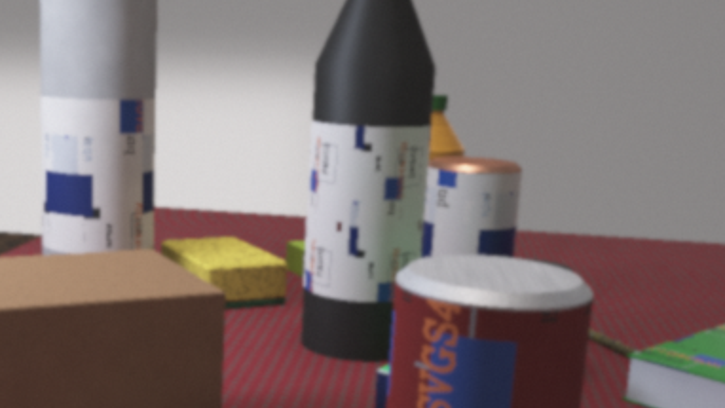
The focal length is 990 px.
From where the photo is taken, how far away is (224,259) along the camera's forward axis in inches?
29.84

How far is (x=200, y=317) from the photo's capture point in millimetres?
443

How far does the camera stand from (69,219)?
2.354 ft

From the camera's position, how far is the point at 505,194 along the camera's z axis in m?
0.800

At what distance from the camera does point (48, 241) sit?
0.732m

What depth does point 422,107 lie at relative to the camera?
631mm

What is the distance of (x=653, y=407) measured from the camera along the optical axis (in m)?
0.596
